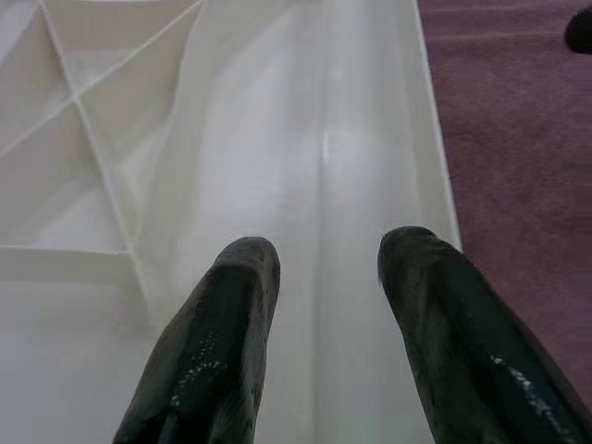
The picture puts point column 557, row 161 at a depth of eight inches.
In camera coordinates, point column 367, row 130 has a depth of seven inches.
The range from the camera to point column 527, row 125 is nine inches.
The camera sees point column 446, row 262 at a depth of three inches.
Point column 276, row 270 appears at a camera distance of four inches.
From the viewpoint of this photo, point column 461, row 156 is eight inches away.
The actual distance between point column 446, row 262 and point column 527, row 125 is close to eight inches.
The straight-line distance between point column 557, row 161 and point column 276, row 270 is eight inches.
